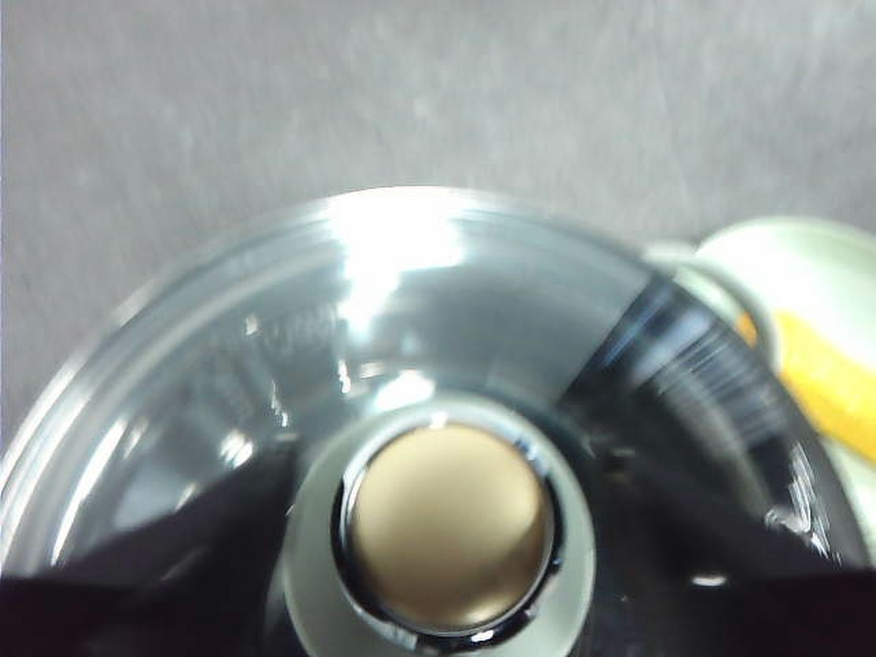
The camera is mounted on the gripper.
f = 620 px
<question>How far is the knob at (445, 526) from where the picture was taken in cm? Leave out the unit.</question>
<answer>12.5</answer>
